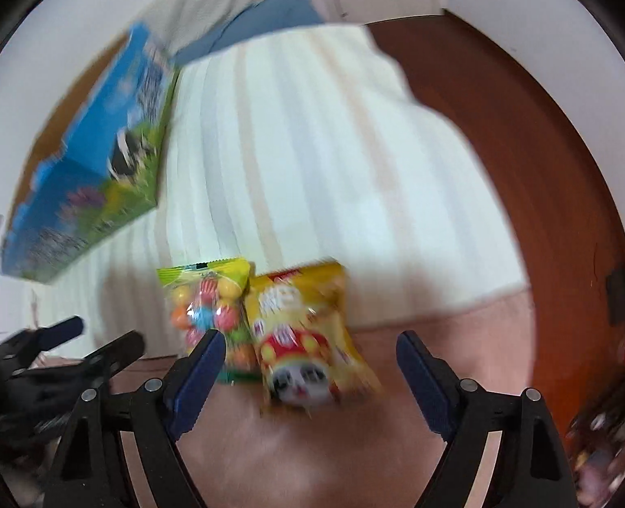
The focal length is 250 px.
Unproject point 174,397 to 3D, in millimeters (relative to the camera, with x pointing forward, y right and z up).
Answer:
(60, -43, -44)

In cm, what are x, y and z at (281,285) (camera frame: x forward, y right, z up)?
(15.3, -1.9, -1.9)

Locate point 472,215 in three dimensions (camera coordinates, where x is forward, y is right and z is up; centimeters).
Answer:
(15.1, 11.4, 2.8)

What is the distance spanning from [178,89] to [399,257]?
1.038ft

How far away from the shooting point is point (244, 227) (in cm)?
16.8

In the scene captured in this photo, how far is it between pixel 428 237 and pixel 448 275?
0.029 metres

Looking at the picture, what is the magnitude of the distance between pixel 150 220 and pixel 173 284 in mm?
75

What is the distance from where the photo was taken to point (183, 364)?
7.7 centimetres

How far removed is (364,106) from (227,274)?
0.162 metres

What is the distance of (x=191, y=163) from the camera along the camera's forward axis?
0.630ft

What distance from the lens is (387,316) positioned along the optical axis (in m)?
0.154

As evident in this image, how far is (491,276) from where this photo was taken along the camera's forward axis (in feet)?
0.469

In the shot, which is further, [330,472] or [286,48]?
[286,48]

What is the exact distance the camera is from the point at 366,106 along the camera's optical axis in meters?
0.169

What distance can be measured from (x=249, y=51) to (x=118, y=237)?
0.249 m

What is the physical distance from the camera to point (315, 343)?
141 millimetres

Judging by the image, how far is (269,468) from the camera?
0.499 ft

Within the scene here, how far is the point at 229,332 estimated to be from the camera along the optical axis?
0.151 meters

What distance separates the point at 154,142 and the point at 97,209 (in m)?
0.088
